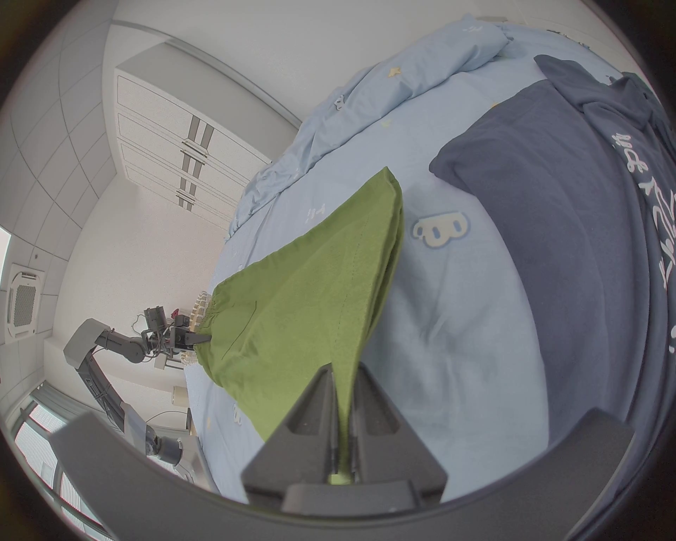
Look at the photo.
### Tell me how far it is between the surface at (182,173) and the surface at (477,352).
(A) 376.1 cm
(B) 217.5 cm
B

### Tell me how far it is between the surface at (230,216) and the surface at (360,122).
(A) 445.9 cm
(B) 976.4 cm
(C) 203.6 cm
C

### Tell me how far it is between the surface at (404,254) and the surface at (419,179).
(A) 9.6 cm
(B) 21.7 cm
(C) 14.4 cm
A

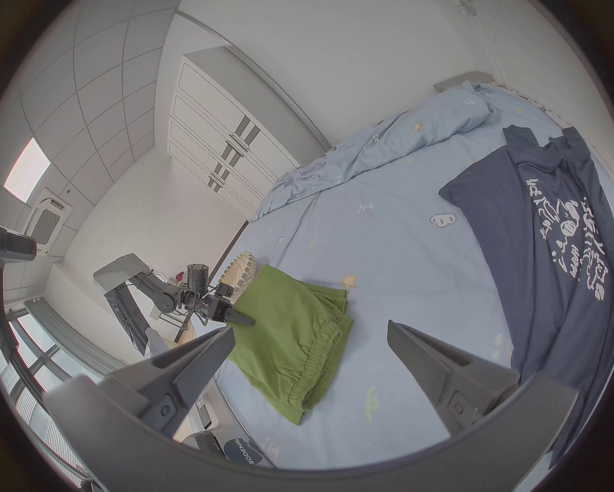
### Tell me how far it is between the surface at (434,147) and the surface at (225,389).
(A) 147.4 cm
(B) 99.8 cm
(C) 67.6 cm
B

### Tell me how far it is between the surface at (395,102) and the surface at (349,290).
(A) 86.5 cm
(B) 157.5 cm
B

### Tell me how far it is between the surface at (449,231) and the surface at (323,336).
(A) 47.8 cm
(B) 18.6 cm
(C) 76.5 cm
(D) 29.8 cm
D

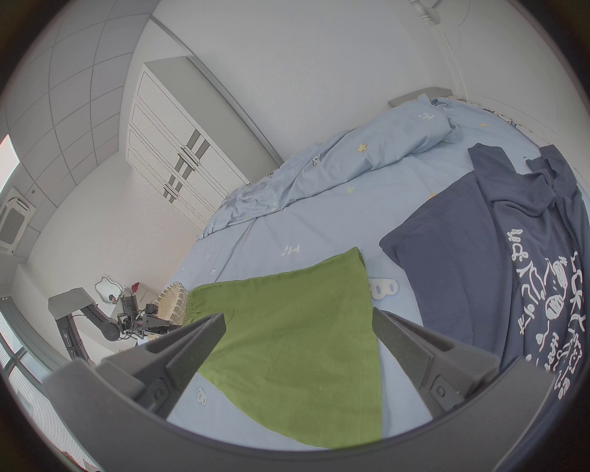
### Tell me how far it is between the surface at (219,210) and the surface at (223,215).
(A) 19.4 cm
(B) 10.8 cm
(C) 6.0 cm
A

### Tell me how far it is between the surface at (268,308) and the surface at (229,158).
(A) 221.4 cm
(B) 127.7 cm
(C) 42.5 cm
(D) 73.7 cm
B

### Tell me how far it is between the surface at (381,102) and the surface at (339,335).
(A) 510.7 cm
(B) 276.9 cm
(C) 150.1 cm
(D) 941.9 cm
C

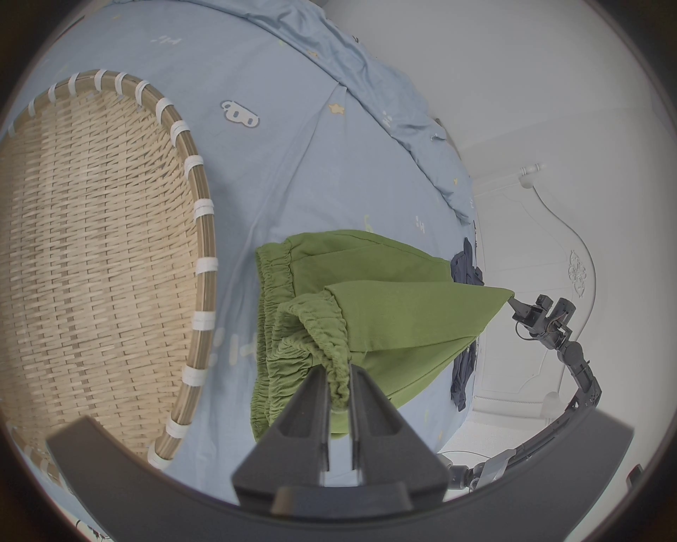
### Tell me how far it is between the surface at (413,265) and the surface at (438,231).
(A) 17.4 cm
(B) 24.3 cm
B

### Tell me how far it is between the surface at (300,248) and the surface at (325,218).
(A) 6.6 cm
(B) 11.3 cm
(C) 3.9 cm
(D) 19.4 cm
A

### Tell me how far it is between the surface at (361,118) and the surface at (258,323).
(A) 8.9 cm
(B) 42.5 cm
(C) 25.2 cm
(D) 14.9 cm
B

